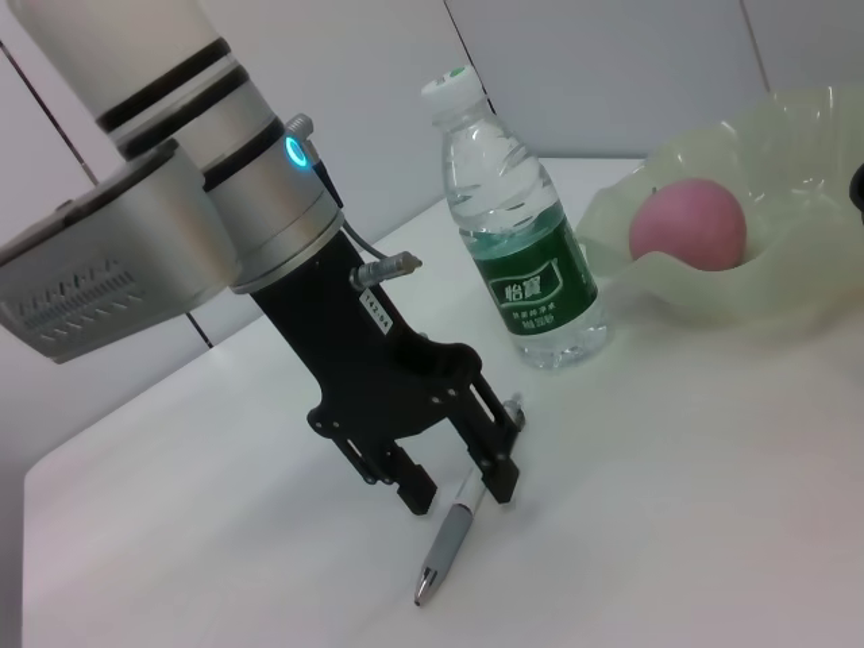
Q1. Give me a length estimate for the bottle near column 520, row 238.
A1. About 7.1 in.

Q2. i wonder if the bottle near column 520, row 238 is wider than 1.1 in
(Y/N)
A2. Y.

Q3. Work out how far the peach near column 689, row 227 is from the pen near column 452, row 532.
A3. About 8.6 in.

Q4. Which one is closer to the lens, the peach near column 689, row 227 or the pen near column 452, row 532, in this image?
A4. The pen.

